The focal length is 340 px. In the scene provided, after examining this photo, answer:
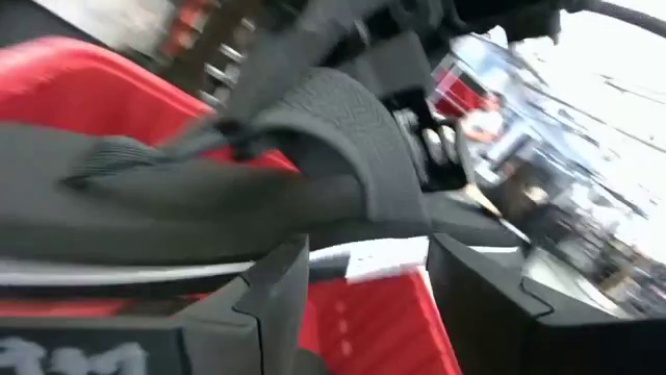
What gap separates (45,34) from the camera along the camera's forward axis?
0.469 metres

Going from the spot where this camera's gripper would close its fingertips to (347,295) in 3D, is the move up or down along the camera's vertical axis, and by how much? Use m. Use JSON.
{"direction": "down", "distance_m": 0.133}

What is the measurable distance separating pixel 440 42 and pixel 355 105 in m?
0.069

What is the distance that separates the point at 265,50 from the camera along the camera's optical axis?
10.7cm

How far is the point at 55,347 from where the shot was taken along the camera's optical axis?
35 mm

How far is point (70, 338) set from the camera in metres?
0.035

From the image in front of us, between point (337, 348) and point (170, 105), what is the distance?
36.2 cm

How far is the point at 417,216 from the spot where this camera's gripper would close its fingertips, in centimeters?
2.2

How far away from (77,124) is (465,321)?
409mm

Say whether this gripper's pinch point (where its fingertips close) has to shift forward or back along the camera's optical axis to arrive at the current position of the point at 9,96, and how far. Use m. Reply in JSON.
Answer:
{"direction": "forward", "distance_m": 0.126}

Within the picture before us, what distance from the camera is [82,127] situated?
349 mm

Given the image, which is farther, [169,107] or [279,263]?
[169,107]

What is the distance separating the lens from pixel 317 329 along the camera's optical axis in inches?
19.82

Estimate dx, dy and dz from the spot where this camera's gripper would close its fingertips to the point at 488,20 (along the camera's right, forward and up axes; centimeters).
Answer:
(5.2, 2.6, 8.8)

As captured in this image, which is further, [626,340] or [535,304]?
[535,304]

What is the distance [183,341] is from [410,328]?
362 millimetres

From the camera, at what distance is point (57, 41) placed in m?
0.299

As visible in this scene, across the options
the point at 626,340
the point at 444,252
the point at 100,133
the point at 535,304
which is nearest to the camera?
the point at 626,340

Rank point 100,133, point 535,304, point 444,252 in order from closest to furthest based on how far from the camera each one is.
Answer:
point 535,304 → point 444,252 → point 100,133

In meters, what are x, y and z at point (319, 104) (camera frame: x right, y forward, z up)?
(-0.004, 0.105, 0.027)

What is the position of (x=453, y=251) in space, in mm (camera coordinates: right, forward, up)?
(31, 88, -16)

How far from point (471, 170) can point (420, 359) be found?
23.7 centimetres

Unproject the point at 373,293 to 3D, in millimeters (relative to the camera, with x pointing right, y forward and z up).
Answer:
(51, 441, -134)

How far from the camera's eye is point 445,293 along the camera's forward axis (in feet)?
0.295

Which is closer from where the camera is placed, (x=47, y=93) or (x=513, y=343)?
(x=513, y=343)

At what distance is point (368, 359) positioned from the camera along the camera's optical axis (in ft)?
1.270

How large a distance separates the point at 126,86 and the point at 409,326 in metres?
0.389
